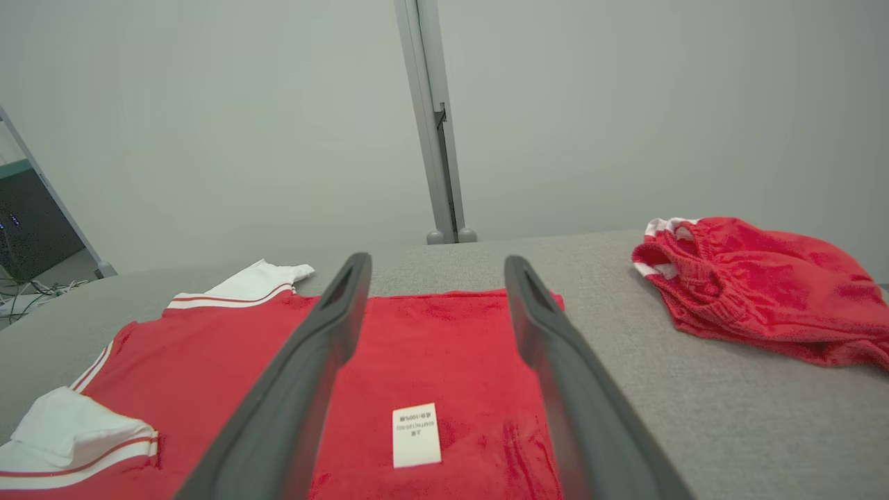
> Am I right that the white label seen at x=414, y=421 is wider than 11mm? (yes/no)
yes
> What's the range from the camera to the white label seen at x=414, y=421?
I'd estimate 19.3cm.
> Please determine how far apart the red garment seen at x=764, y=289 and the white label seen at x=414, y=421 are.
approx 26.9cm
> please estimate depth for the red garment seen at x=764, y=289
It's 24.4cm away.
